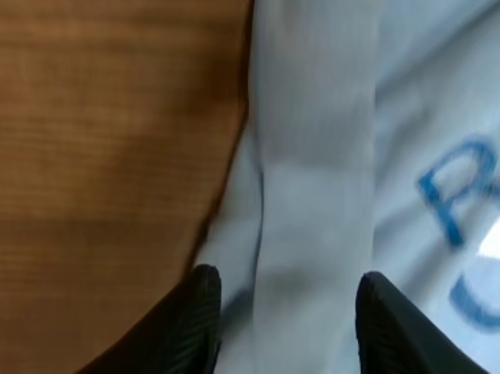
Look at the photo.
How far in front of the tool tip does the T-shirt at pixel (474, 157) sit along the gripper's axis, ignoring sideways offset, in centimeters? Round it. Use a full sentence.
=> In the pointing direction, the distance still to close between the jaws and the T-shirt at pixel (474, 157) is 6 cm.
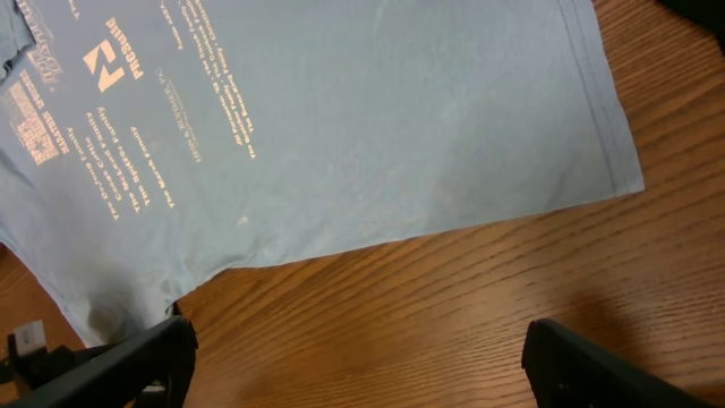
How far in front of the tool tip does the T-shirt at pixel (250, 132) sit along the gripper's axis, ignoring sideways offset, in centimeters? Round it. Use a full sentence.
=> In the pointing direction, the distance still to close between the jaws and the T-shirt at pixel (250, 132) is 24 cm.
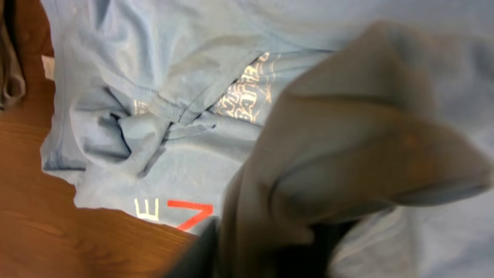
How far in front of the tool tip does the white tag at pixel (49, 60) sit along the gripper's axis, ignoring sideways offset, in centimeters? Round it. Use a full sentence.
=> In the pointing direction, the distance still to close between the jaws and the white tag at pixel (49, 60) is 24 cm.
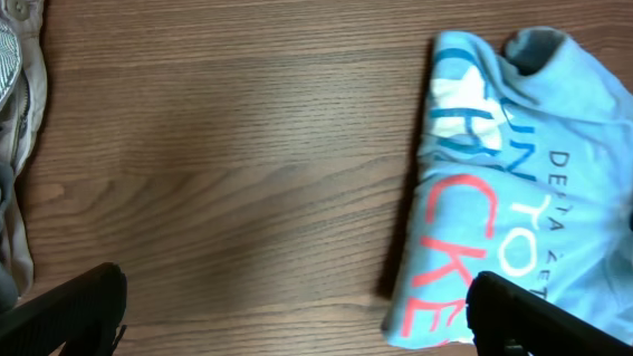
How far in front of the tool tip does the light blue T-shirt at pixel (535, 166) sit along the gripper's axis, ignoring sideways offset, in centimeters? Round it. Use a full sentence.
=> In the pointing direction, the distance still to close between the jaws and the light blue T-shirt at pixel (535, 166) is 19 cm.
